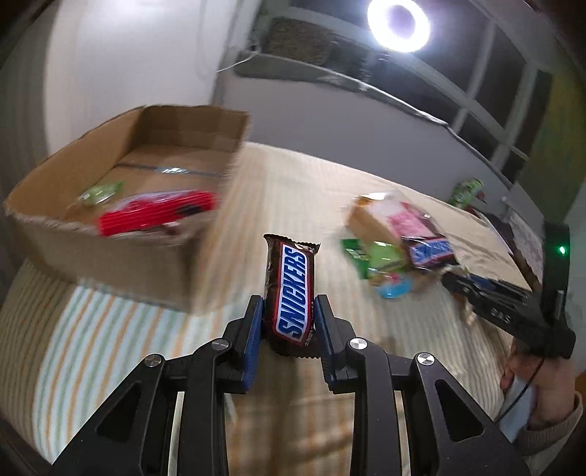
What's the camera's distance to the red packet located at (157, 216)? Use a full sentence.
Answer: From where the picture was taken, the red packet located at (157, 216) is about 8.6 cm away.
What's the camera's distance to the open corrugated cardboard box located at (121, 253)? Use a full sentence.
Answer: From where the picture was taken, the open corrugated cardboard box located at (121, 253) is about 8.1 cm away.
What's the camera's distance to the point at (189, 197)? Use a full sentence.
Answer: From where the picture was taken, the point at (189, 197) is about 9.9 cm away.
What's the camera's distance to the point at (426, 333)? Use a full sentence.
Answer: From where the picture was taken, the point at (426, 333) is about 15.5 cm away.
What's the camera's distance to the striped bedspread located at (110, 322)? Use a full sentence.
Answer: From where the picture was taken, the striped bedspread located at (110, 322) is about 9.8 cm away.
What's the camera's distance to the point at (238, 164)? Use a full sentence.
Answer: From where the picture was taken, the point at (238, 164) is about 28.1 cm away.
